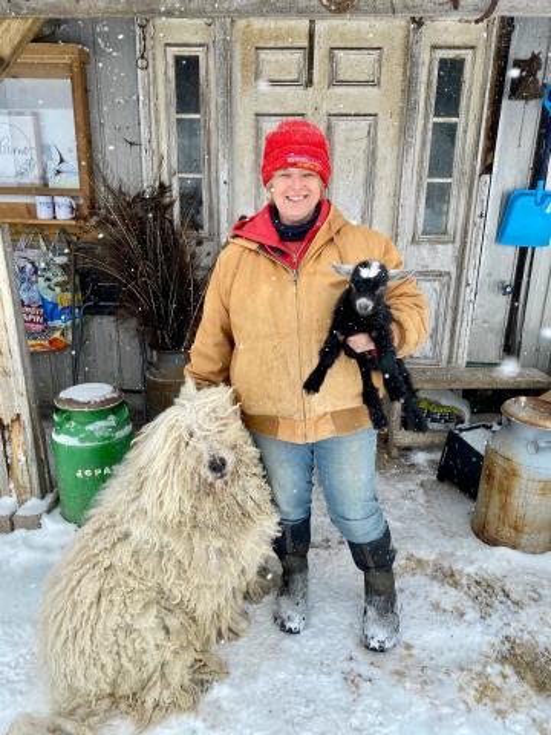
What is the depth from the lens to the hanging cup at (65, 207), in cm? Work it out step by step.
Edges: (64, 196), (64, 220)
Physical size across the view ≈ 17.2 cm
Size in the image = 220 - 196 = 24 px
Focal length ≈ 550 px
Distance from the camera = focal length × physical size / size in the image = 550 × 17.2 / 24 = 394.2 cm
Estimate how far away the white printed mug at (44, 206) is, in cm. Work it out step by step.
Edges: (44, 196), (44, 220)
Physical size across the view ≈ 17.2 cm
Size in the image = 220 - 196 = 24 px
Distance from the camera = focal length × physical size / size in the image = 550 × 17.2 / 24 = 394.2 cm
